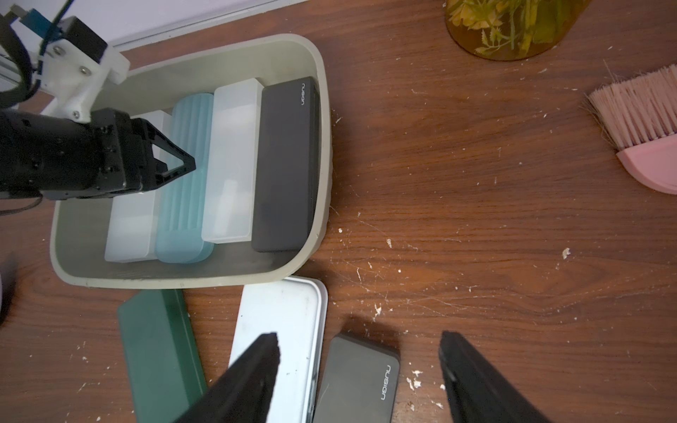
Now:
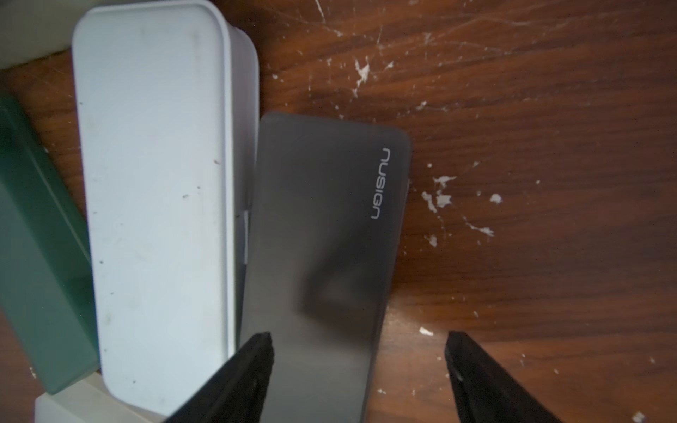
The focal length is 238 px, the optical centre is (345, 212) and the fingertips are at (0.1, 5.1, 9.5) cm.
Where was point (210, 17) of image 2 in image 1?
[314, 290]
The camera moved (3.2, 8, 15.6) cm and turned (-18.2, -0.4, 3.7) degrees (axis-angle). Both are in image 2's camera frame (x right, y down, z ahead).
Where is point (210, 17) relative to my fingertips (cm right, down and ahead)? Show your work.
Same point in image 1: (314, 290)
Lens distortion: small, but non-square pixels can throw off triangulation
Depth ~ 10.8 cm
Right of the camera ~ -6.2 cm
Down from the camera ~ -8.3 cm
Offset = (right, down, depth) - fingertips = (-6.2, -8.3, 10.8) - (0.1, 5.1, 9.5) = (-6.3, -13.4, 1.3) cm
Would the fingertips close on that exact spot? no
